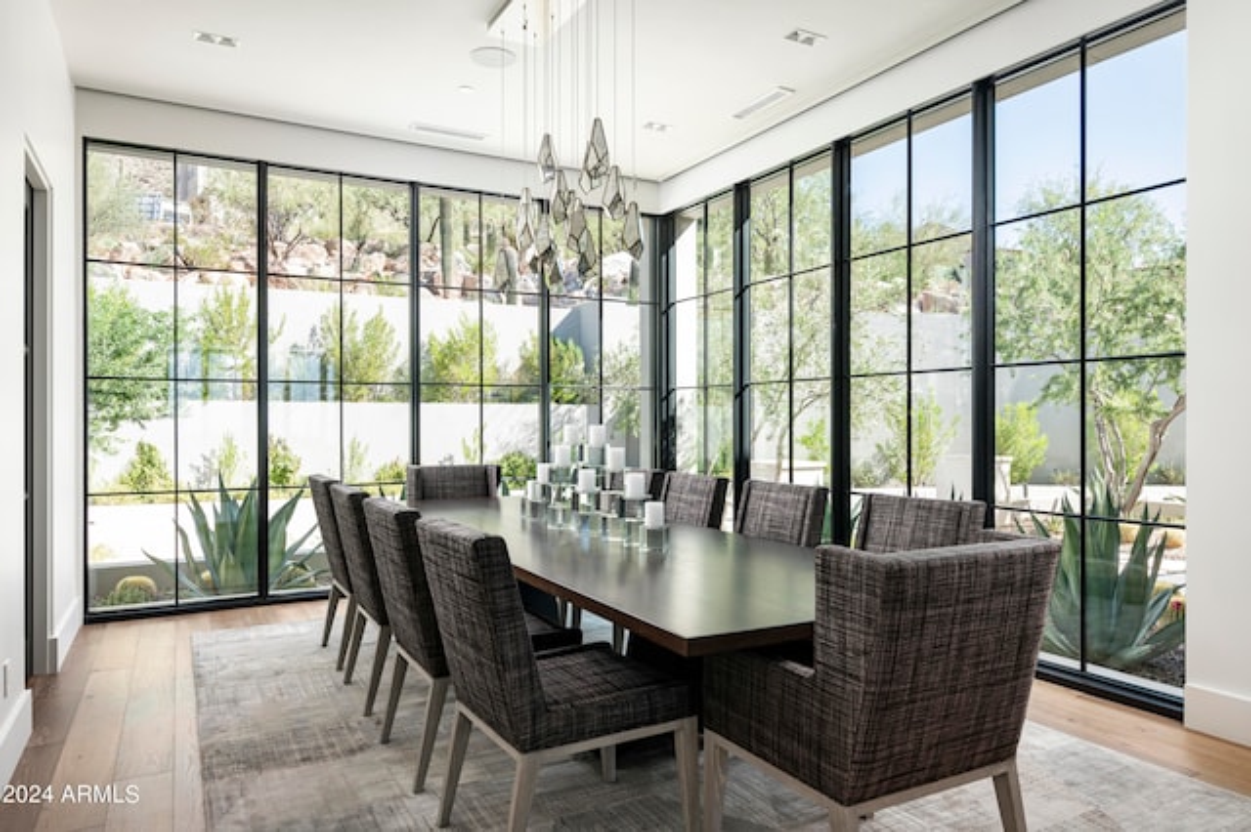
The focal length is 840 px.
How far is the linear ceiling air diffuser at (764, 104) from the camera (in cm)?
478.5
